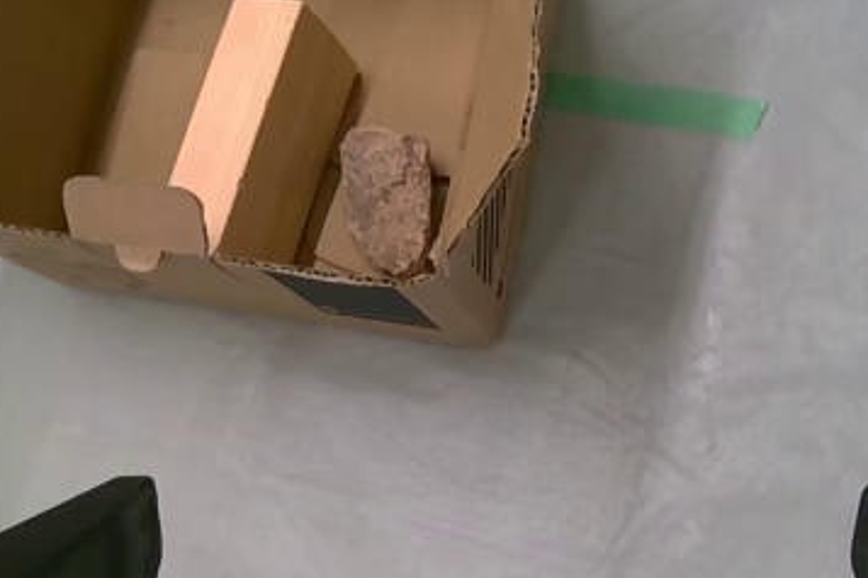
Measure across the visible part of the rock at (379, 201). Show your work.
Actual size ~ 3.8 cm
Endpoints: (346, 201), (431, 201)
Size in pixels = 431 - 346 = 85 px
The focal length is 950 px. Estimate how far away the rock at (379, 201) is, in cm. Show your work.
Distance = focal length * actual size / size in pixels = 950 * 3.8 / 85 = 42.5 cm
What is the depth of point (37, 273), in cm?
48.3
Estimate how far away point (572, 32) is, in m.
0.432
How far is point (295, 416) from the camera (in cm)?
42.5
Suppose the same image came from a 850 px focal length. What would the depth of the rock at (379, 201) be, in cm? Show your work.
Distance = focal length * actual size / size in pixels = 850 * 3.8 / 85 = 38.0 cm
